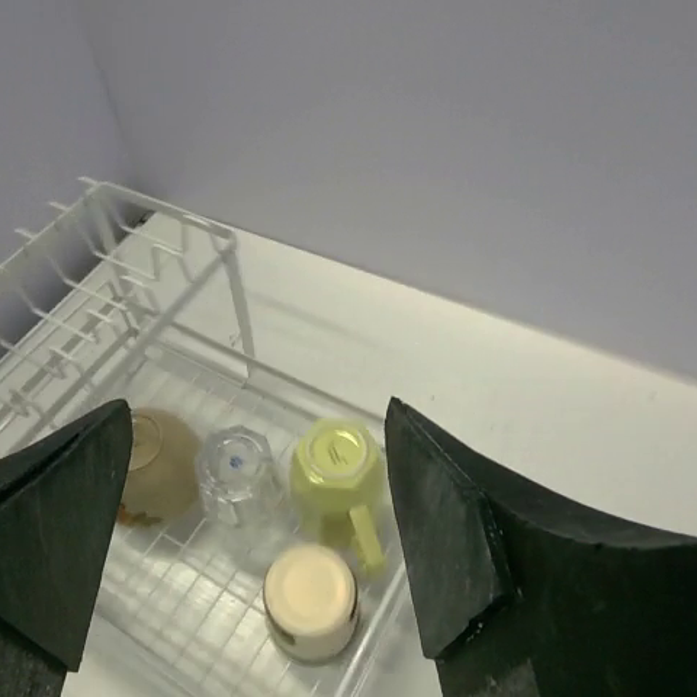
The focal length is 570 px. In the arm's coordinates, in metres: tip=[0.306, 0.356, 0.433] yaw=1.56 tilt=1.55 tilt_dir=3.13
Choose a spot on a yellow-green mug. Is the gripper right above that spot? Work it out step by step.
Yellow-green mug: pixel (336, 465)
Where the gripper would land: (324, 663)
Gap right in the picture ~ 0.019 m
Gap up in the picture ~ 0.118 m
Picture right, in the arm's axes = (cos(yaw), sin(yaw)) = (cos(1.56), sin(1.56)) = (0.011, 1.000)
Picture up, in the arm's axes = (-sin(yaw), cos(yaw)) = (-1.000, 0.011)
Move = gap right * picture right + gap up * picture up = 0.019 * (0.011, 1.000) + 0.118 * (-1.000, 0.011) = (-0.118, 0.020) m
New position = tip + move = (0.306, 0.356) + (-0.118, 0.020) = (0.188, 0.376) m
Length of the move = sqrt((-0.118)**2 + 0.020**2) = 0.120 m
Lined up (within 0.02 m)? 0.120 >= 0.02, so no
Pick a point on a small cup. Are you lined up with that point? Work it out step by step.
Small cup: pixel (311, 598)
Where the gripper would land: (324, 663)
Gap right in the picture ~ -0.004 m
Gap up in the picture ~ 0.031 m
Picture right, in the arm's axes = (cos(yaw), sin(yaw)) = (cos(1.56), sin(1.56)) = (0.011, 1.000)
Picture up, in the arm's axes = (-sin(yaw), cos(yaw)) = (-1.000, 0.011)
Move = gap right * picture right + gap up * picture up = -0.004 * (0.011, 1.000) + 0.031 * (-1.000, 0.011) = (-0.031, -0.004) m
New position = tip + move = (0.306, 0.356) + (-0.031, -0.004) = (0.275, 0.352) m
Length of the move = sqrt((-0.031)**2 + (-0.004)**2) = 0.031 m
Lined up (within 0.02 m)? 0.031 >= 0.02, so no
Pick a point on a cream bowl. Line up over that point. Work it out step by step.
Cream bowl: pixel (156, 463)
Where the gripper would land: (324, 663)
Gap right in the picture ~ -0.138 m
Gap up in the picture ~ 0.150 m
Picture right, in the arm's axes = (cos(yaw), sin(yaw)) = (cos(1.56), sin(1.56)) = (0.011, 1.000)
Picture up, in the arm's axes = (-sin(yaw), cos(yaw)) = (-1.000, 0.011)
Move = gap right * picture right + gap up * picture up = -0.138 * (0.011, 1.000) + 0.150 * (-1.000, 0.011) = (-0.152, -0.136) m
New position = tip + move = (0.306, 0.356) + (-0.152, -0.136) = (0.154, 0.220) m
Length of the move = sqrt((-0.152)**2 + (-0.136)**2) = 0.204 m
Lined up before moving (within 0.02 m)? 0.204 >= 0.02, so no
